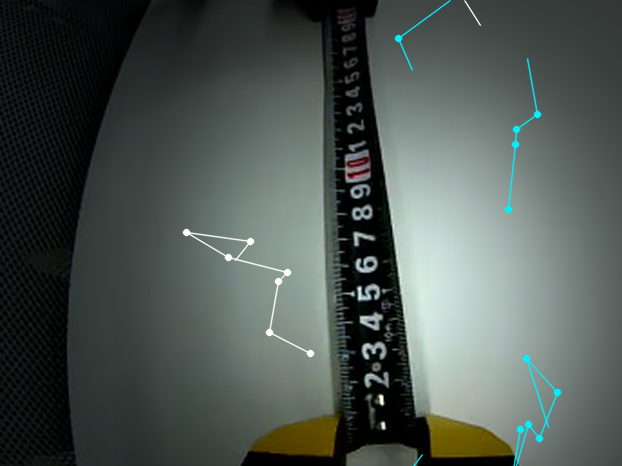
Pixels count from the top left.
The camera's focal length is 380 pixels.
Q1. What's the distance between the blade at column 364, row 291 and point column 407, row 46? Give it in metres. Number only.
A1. 0.131

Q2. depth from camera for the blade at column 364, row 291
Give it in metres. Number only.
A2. 0.121

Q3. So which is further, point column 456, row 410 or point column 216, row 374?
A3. point column 216, row 374

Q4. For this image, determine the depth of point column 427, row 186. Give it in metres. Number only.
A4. 0.150

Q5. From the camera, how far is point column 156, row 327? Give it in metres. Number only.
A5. 0.155

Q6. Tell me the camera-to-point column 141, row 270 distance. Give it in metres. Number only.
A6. 0.165

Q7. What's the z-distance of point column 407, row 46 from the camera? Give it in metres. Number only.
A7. 0.175

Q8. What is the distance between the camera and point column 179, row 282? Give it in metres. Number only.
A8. 0.159

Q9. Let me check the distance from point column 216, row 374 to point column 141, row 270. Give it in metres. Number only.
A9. 0.059

